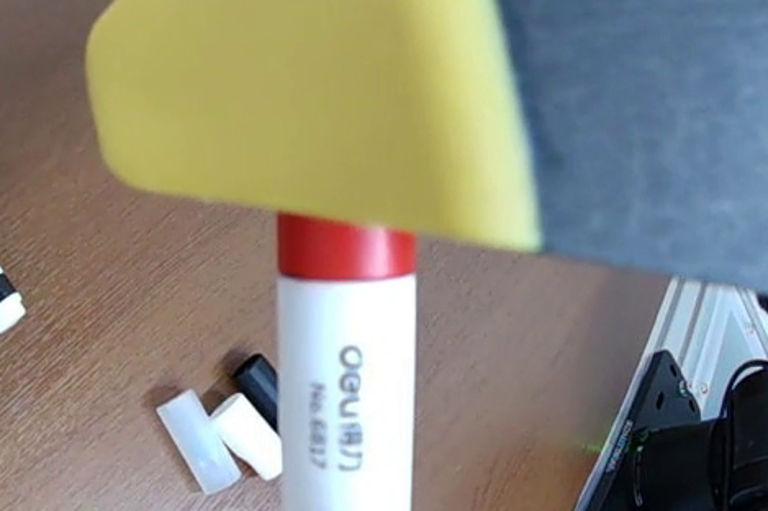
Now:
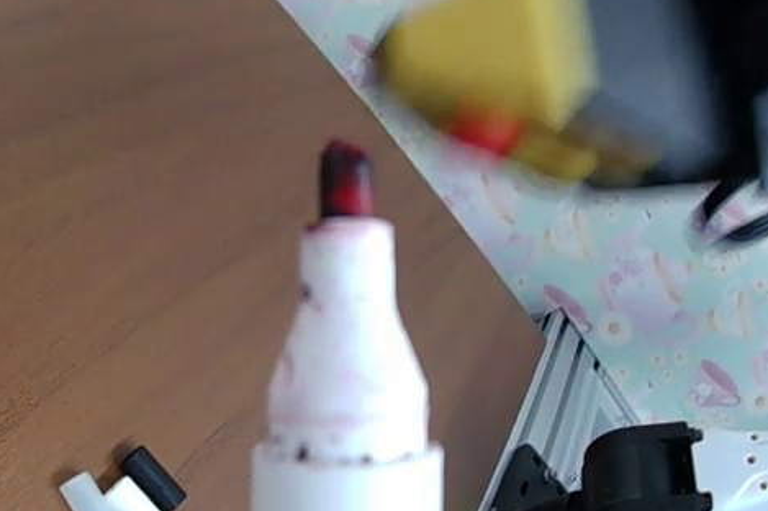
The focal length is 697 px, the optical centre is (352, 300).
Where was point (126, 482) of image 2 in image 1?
[239, 400]
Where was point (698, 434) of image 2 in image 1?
out of view
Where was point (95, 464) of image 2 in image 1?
[201, 377]
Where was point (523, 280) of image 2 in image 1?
hidden
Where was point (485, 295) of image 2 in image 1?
hidden
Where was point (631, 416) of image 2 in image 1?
[757, 324]
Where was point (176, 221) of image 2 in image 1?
hidden
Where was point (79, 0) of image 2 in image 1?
out of view
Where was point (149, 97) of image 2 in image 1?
out of view
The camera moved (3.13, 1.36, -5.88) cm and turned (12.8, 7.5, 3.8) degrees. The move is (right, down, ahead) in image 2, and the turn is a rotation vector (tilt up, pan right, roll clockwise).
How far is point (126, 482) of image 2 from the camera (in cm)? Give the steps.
In image 1: (239, 400)
Lens distortion: too large to triangulate
Depth ≈ 28.2 cm
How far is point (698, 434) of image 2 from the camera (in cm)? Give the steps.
In image 1: out of view, so can't triangulate
Depth ≈ 37.2 cm
